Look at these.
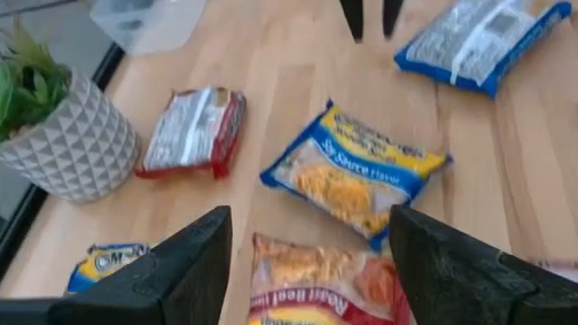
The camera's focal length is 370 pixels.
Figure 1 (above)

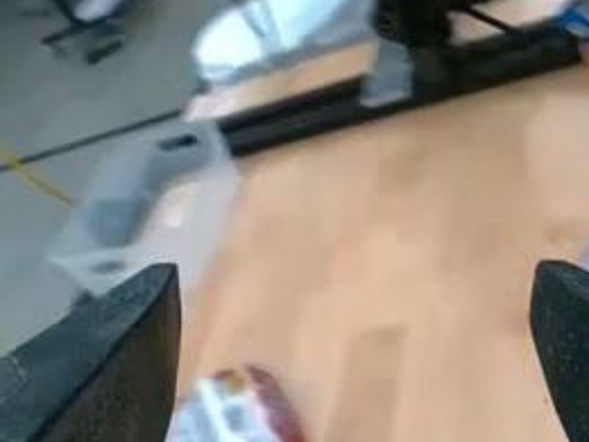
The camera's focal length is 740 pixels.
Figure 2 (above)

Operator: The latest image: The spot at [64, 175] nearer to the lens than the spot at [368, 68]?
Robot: No.
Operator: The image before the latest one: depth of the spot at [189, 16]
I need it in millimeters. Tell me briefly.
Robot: From where the picture was taken, the spot at [189, 16] is about 597 millimeters away.
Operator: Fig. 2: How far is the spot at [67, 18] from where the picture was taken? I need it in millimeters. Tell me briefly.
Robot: From the lens, the spot at [67, 18] is about 4587 millimeters away.
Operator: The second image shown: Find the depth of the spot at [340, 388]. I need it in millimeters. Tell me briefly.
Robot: The camera is separated from the spot at [340, 388] by 548 millimeters.
